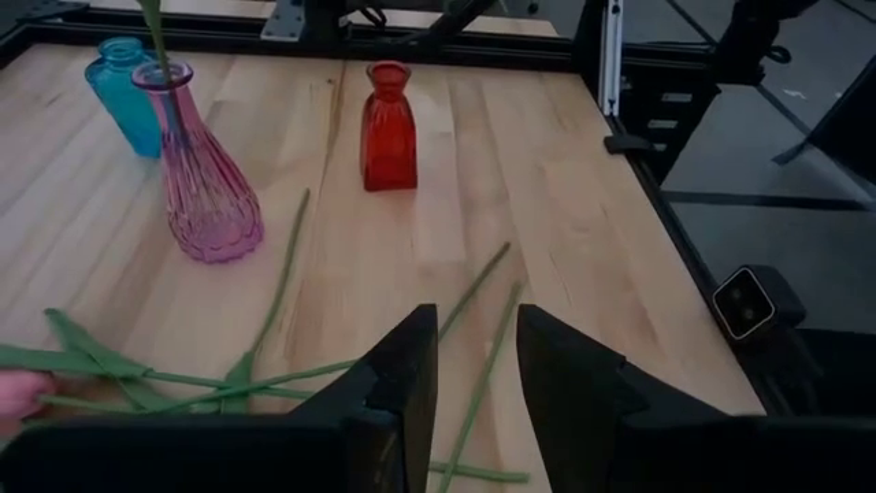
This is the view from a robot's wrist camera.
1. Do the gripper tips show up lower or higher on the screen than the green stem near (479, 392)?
higher
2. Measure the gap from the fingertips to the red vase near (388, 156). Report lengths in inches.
12.7 inches
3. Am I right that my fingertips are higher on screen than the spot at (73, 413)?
yes
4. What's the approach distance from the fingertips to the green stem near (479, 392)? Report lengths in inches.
6.2 inches
